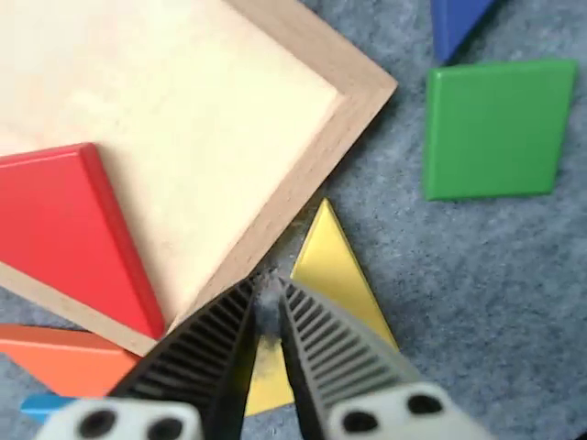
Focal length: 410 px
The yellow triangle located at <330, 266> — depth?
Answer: 128 millimetres
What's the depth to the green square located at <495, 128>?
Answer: 104 millimetres
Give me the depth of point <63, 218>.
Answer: 121 millimetres
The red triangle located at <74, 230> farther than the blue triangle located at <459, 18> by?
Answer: 28 millimetres
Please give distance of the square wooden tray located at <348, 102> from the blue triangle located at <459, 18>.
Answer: 30 millimetres
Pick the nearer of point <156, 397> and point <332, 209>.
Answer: Point <156, 397>
